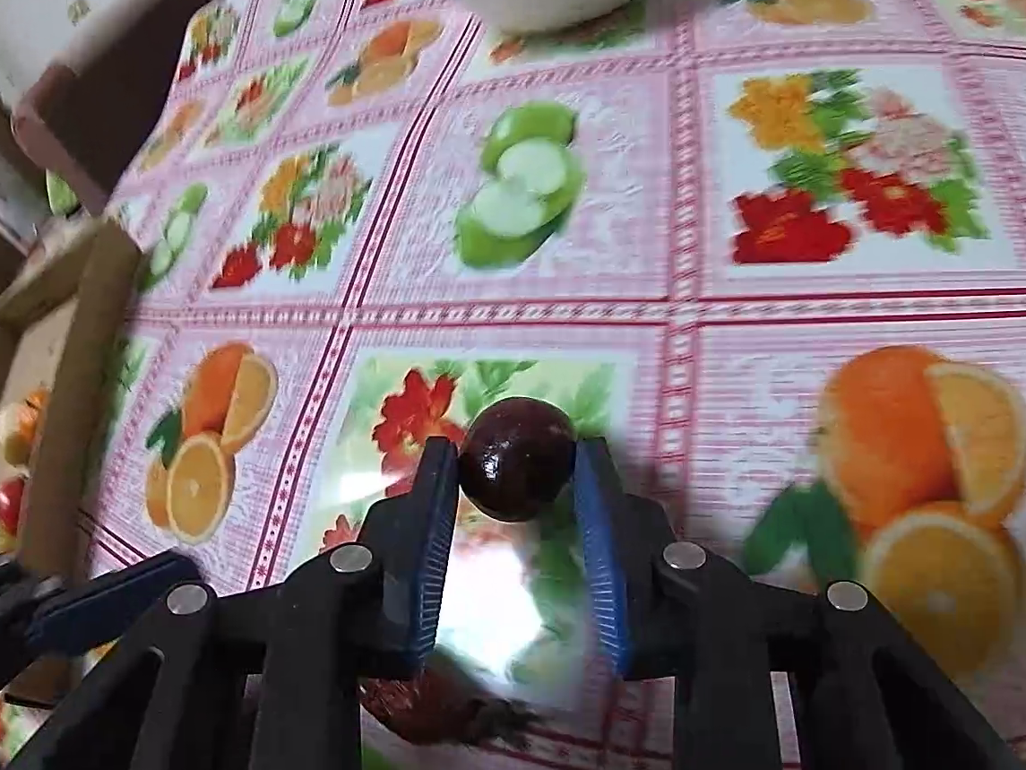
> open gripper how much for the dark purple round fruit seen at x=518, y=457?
1.0 inches.
